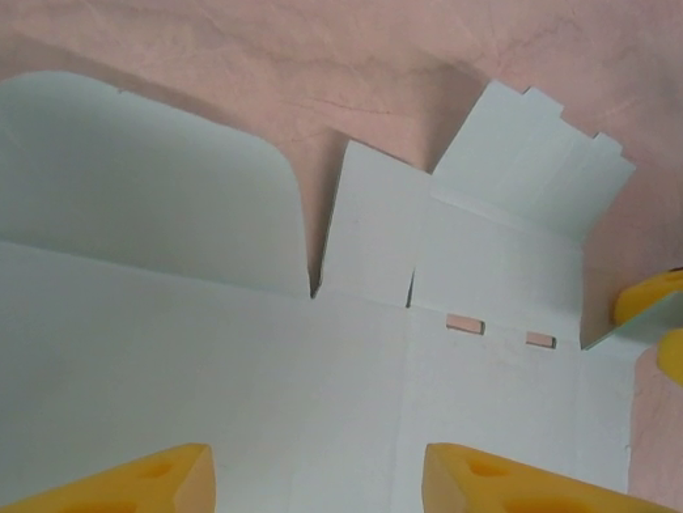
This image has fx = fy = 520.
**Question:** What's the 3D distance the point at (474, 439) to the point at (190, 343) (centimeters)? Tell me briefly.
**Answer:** As the crow flies, the point at (474, 439) to the point at (190, 343) is 11.1 cm.

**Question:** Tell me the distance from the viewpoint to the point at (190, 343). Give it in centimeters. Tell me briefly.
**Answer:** The point at (190, 343) appears at a camera distance of 12.8 cm.

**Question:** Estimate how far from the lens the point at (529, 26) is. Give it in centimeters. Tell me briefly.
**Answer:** The range from the camera to the point at (529, 26) is 23.0 cm.

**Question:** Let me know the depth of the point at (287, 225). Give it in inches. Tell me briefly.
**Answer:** The point at (287, 225) has a depth from the camera of 5.8 in.

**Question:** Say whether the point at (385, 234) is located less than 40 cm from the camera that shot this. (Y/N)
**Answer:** Y

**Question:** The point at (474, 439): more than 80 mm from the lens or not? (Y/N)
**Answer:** Y

